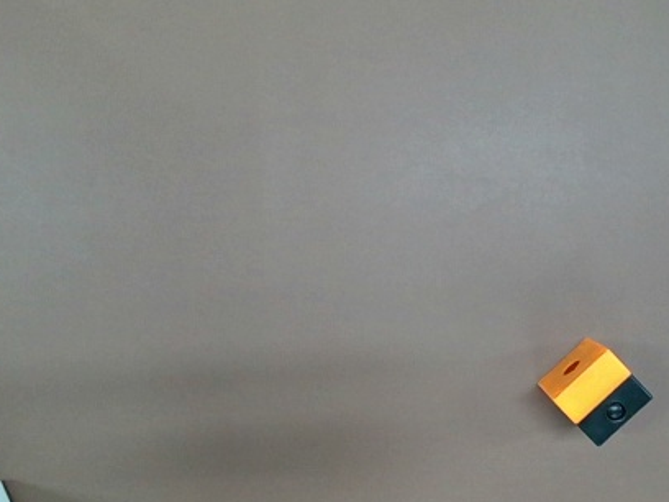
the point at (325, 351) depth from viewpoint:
66.6 cm
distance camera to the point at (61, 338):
69.7 cm
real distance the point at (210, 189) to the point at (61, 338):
22.6 cm
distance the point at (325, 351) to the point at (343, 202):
15.6 cm
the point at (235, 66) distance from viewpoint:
67.0 cm
